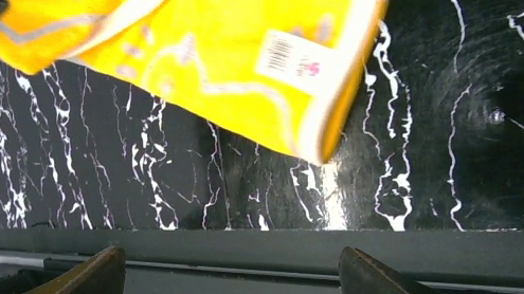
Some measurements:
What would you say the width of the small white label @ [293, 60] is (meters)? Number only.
0.030
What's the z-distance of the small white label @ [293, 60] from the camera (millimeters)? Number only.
278
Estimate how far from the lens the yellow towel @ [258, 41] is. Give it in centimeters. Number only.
29.2
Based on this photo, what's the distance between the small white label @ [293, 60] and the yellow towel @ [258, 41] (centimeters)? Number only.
3.2
